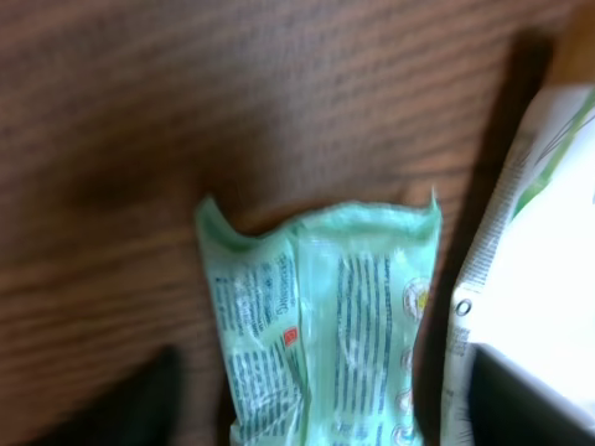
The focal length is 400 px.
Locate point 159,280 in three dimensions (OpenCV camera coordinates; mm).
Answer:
(-50, 21, 147)

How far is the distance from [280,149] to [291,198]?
0.059 ft

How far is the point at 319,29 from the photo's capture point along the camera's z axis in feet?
0.442

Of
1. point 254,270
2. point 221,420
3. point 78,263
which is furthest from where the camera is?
point 221,420

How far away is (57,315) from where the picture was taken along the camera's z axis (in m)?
0.146

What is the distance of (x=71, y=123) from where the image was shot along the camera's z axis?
0.132 meters

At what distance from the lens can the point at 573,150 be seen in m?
0.119

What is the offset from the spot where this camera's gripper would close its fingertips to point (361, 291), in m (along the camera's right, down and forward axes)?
(0.016, -0.013, 0.028)

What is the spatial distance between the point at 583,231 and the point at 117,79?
0.157m

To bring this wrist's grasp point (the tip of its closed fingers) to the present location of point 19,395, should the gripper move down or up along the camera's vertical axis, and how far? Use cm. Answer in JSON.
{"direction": "down", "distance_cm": 2.9}

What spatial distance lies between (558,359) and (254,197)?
11.7 centimetres

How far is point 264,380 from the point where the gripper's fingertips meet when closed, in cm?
4.0

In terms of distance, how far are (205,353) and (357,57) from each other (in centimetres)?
12.3

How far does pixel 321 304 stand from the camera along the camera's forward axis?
0.417ft

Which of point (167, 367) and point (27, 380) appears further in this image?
point (27, 380)

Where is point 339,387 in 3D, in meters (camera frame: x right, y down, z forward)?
(0.014, 0.055, 0.134)

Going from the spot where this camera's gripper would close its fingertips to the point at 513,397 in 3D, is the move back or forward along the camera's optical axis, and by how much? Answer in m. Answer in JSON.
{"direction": "back", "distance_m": 0.027}

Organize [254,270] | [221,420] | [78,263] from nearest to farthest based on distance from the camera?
[254,270]
[78,263]
[221,420]

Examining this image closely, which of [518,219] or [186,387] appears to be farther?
[186,387]

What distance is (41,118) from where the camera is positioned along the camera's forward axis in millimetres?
131

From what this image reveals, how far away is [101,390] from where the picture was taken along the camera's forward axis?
6.08 inches

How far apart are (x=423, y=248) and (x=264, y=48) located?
0.083m

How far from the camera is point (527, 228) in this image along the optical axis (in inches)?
5.09

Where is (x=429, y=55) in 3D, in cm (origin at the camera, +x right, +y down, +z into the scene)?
(4.7, -6.0, 14.1)

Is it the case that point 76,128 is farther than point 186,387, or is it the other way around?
point 186,387

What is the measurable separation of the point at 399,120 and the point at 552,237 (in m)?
0.065

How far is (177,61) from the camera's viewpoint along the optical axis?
0.432 ft
